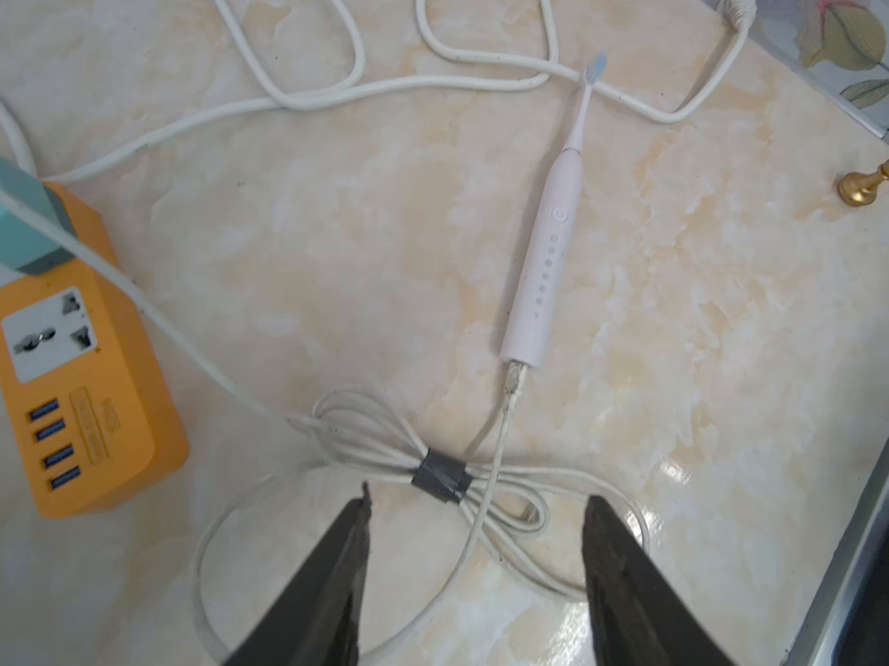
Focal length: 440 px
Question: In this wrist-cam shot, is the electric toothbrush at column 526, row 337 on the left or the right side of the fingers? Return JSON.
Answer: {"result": "right"}

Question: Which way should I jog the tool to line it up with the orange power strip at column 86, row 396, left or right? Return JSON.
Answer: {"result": "left"}

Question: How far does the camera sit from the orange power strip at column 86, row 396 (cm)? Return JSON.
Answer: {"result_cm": 20.2}

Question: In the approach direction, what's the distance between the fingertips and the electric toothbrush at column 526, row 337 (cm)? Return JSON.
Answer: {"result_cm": 14.1}

